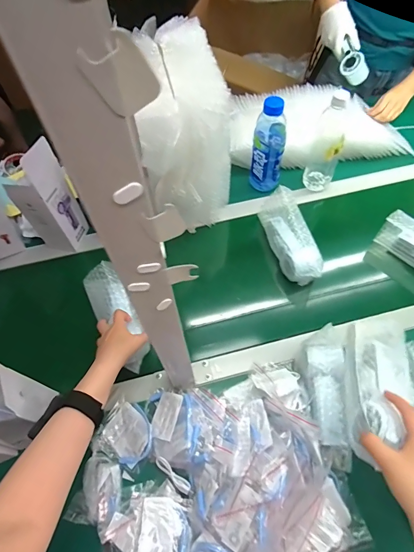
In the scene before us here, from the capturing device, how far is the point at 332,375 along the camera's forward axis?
1.716 feet

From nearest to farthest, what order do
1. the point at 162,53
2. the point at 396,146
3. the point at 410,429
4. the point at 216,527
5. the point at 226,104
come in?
the point at 410,429 < the point at 216,527 < the point at 226,104 < the point at 162,53 < the point at 396,146

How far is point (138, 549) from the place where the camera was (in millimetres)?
439

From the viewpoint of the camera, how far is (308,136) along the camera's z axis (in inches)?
32.55

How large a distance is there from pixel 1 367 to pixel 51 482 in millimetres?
148

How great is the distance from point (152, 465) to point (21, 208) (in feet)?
1.701

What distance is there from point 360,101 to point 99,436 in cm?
102.5

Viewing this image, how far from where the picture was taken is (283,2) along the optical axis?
4.840ft

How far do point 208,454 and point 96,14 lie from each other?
1.694 ft

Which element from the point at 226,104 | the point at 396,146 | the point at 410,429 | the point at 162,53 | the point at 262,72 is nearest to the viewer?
the point at 410,429

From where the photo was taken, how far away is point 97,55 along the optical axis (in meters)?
0.135

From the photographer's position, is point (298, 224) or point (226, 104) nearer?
point (226, 104)

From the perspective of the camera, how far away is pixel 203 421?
1.707ft

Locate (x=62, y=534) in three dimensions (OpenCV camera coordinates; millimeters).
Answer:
(-206, 368, 481)

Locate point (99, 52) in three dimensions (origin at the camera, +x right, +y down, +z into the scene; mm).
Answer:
(-43, -89, 134)

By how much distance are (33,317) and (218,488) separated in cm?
70.0

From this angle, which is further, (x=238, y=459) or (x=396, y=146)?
(x=396, y=146)

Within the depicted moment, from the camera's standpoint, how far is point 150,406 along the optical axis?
1.848 feet

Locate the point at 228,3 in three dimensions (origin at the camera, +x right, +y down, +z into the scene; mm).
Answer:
(96, -1201, 1490)

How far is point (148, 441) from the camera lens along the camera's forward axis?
526mm

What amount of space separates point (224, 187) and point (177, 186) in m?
0.100

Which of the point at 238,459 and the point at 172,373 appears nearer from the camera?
the point at 238,459

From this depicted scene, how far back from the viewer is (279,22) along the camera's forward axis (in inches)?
61.16
